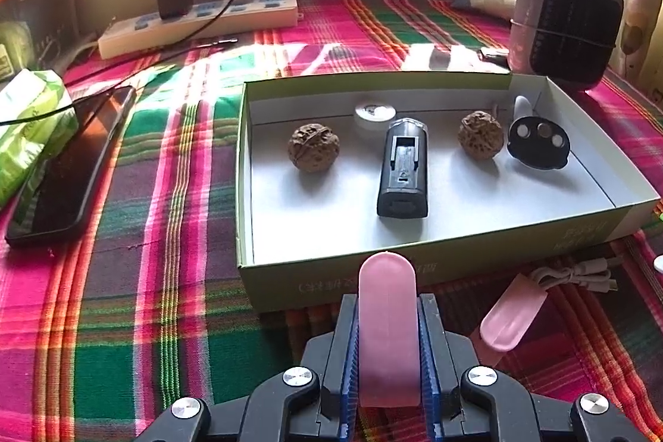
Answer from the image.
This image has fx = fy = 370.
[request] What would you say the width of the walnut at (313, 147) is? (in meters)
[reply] 0.030 meters.
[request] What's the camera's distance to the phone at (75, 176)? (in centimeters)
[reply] 18.0 centimeters.
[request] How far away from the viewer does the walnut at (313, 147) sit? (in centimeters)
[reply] 19.8 centimeters.
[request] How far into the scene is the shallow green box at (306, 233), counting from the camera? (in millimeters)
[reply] 182 millimeters.
